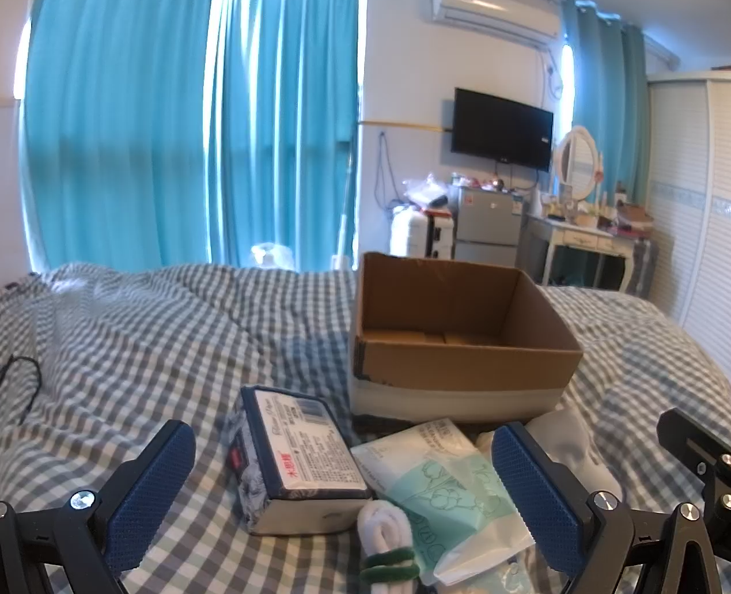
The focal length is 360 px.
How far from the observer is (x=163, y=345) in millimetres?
343

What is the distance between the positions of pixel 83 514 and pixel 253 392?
0.233m

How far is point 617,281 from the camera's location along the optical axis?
6.736 feet

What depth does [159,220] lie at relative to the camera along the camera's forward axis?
1442mm

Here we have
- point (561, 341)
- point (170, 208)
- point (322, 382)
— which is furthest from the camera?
point (170, 208)

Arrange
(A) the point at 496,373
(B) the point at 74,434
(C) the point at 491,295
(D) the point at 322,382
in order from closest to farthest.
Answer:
(B) the point at 74,434, (A) the point at 496,373, (D) the point at 322,382, (C) the point at 491,295

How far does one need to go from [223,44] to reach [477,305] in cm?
233.9

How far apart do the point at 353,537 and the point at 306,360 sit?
0.233 metres

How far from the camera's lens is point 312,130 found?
207.7 cm

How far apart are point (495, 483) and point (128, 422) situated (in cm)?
29.1

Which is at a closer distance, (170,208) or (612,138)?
(170,208)

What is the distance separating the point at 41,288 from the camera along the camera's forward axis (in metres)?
0.558

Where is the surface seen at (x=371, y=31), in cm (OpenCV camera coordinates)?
(6.7, -167.2, 178.3)

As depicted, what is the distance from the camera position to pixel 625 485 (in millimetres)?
240

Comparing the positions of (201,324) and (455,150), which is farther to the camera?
(455,150)

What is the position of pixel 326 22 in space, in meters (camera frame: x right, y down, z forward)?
(-0.212, -1.800, 1.803)

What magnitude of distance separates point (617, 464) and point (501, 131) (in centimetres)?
217.6

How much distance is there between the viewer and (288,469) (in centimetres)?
20.9

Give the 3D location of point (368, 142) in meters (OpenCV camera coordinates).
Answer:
(0.028, -0.960, 2.067)

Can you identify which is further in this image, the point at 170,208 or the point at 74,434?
the point at 170,208

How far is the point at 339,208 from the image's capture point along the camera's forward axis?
227.7cm

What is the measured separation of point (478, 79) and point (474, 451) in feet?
7.614

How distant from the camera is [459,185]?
1.864 meters
